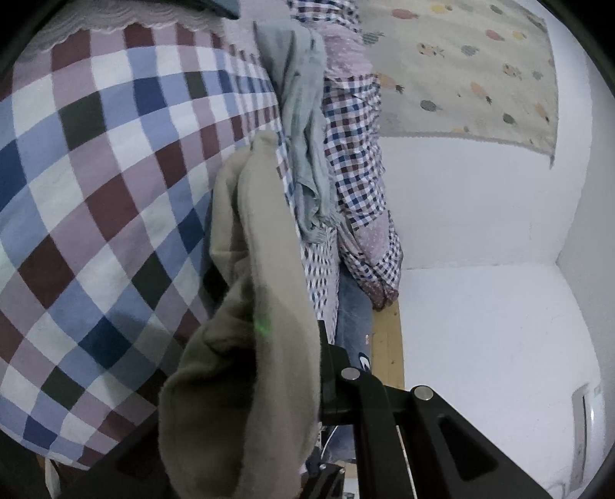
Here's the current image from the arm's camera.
Q: depth of the spot at (420, 152)
A: 1151 mm.
Q: Distance from camera: which is greater, the spot at (296, 169) or the spot at (163, 338)?
A: The spot at (296, 169).
Q: Distance from the spot at (446, 372) to the spot at (420, 152)?
A: 1321 mm.
